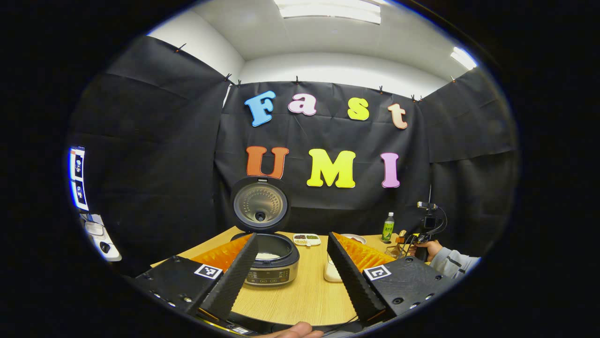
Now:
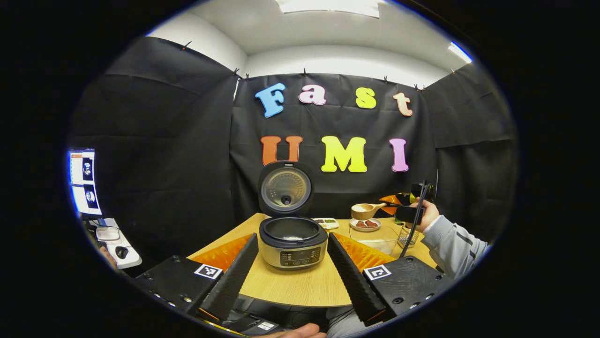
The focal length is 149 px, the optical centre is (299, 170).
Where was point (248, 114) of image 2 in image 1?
[236, 122]
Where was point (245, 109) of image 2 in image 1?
[234, 116]
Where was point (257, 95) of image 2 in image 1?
[246, 102]
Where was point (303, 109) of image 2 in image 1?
[291, 119]
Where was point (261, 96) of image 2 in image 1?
[250, 104]
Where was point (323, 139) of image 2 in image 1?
[311, 151]
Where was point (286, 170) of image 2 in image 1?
[260, 186]
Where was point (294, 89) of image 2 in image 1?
[285, 98]
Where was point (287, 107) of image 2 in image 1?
[275, 117]
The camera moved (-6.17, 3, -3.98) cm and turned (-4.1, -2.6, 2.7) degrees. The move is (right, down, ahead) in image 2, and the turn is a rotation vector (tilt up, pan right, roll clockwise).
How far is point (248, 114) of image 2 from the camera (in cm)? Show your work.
In image 1: (236, 122)
Lens distortion: too large to triangulate
Depth by eye ≈ 109.3 cm
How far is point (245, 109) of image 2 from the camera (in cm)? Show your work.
In image 1: (234, 116)
Lens distortion: too large to triangulate
Depth by eye ≈ 108.9 cm
